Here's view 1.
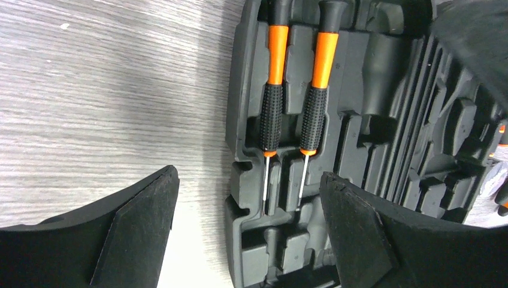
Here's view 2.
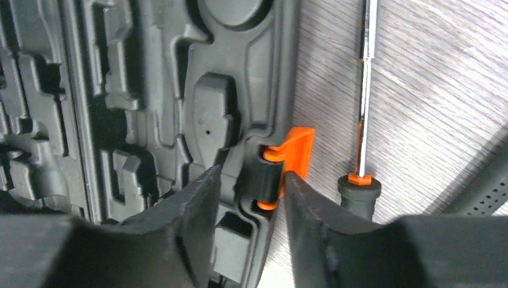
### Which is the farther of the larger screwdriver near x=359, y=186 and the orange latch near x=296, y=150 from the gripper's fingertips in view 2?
larger screwdriver

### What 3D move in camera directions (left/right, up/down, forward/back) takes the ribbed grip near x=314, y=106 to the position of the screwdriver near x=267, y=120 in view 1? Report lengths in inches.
1.2 left, 0.4 down, 0.2 back

